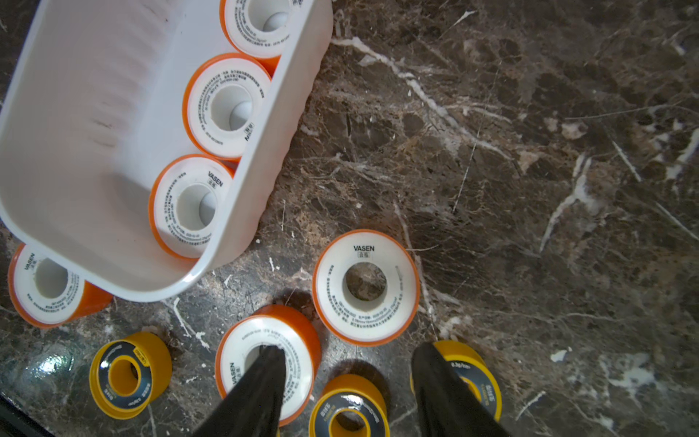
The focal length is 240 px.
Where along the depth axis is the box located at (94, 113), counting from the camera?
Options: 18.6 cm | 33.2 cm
18.6 cm

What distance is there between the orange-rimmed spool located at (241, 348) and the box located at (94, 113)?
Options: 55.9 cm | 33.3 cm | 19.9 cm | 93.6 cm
19.9 cm

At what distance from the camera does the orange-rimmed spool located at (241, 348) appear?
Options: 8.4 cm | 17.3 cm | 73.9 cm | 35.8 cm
17.3 cm

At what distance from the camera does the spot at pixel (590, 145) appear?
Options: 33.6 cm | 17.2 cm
17.2 cm

